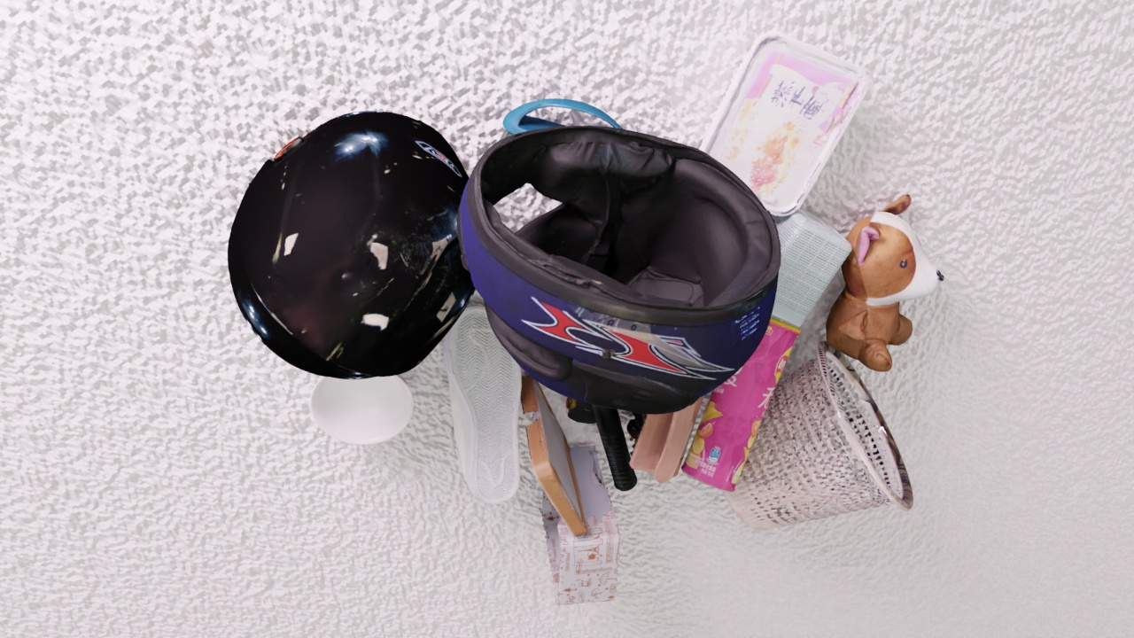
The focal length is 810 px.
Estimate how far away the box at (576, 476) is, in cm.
102.5
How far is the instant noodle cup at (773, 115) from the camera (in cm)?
85.7
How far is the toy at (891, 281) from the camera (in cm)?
96.0
